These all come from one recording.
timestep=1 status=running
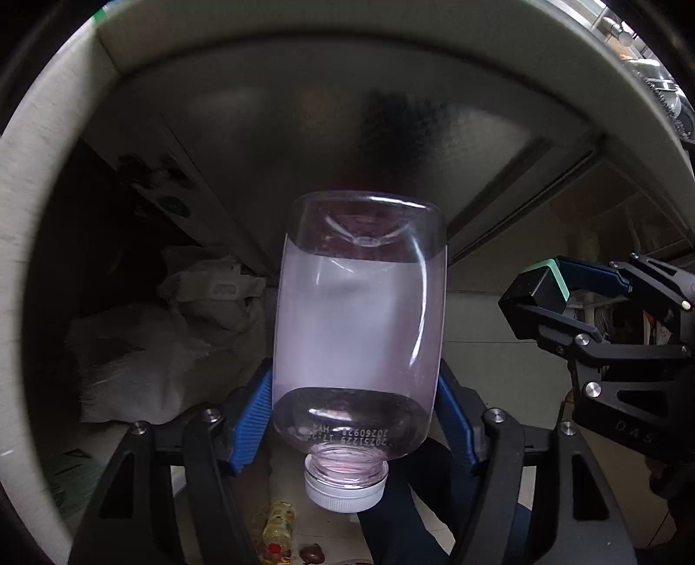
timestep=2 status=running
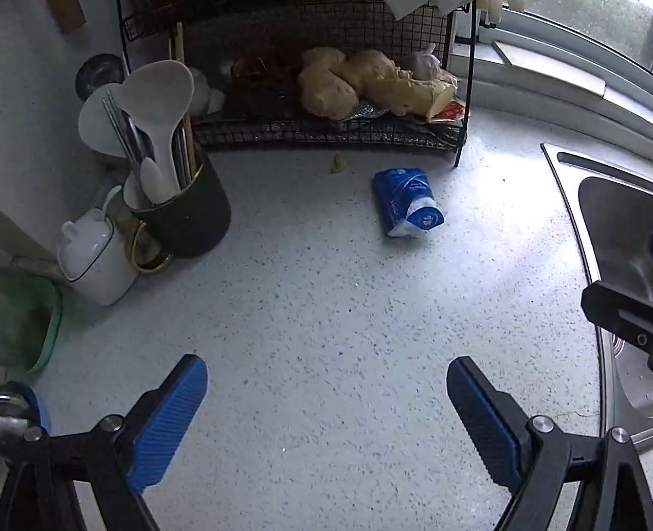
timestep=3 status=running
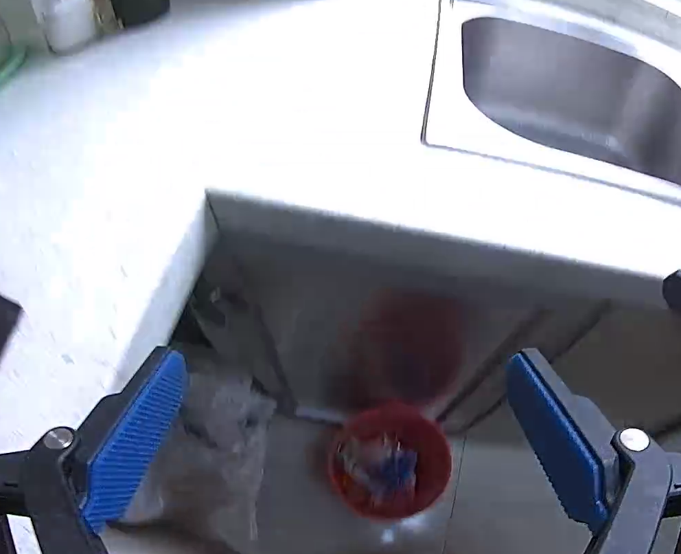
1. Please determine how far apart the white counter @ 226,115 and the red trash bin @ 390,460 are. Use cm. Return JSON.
{"result_cm": 68.1}
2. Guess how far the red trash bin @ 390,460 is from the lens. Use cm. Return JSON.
{"result_cm": 76.0}
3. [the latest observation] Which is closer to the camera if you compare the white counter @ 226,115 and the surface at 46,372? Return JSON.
{"result": "surface at 46,372"}
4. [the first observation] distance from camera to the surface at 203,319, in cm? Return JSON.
{"result_cm": 49.5}
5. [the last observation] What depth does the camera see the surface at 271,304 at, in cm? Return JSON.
{"result_cm": 43.7}
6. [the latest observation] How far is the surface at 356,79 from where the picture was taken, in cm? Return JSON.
{"result_cm": 36.0}
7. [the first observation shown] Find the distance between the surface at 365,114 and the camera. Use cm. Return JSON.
{"result_cm": 16.0}
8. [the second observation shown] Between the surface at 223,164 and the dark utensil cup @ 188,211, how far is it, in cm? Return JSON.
{"result_cm": 14.8}
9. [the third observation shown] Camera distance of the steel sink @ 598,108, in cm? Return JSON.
{"result_cm": 56.0}
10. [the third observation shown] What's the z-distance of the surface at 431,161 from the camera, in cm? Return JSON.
{"result_cm": 30.1}
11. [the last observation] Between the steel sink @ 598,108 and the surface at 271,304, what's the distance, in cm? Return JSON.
{"result_cm": 59.3}
